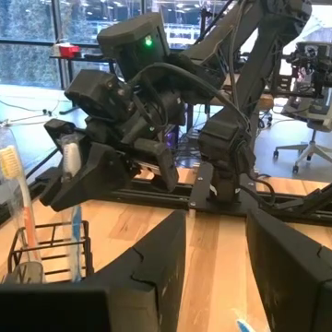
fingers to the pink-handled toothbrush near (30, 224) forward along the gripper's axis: 176 millimetres
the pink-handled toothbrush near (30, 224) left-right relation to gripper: left
